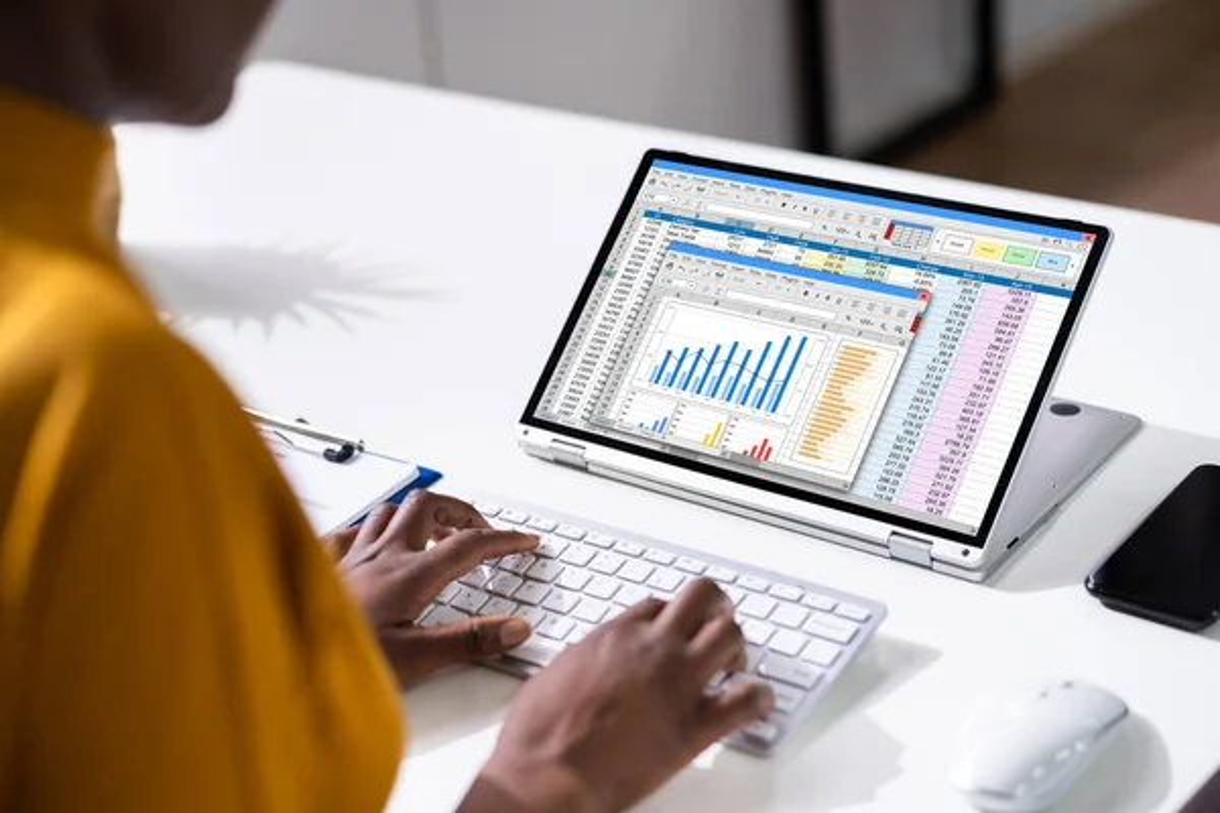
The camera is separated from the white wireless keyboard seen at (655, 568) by 64.0 in.
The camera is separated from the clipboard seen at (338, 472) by 69.7 in.
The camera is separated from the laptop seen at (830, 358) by 66.8 in.
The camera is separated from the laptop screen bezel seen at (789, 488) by 66.3 in.
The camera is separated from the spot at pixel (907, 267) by 66.9 in.
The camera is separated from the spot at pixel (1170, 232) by 79.2 in.
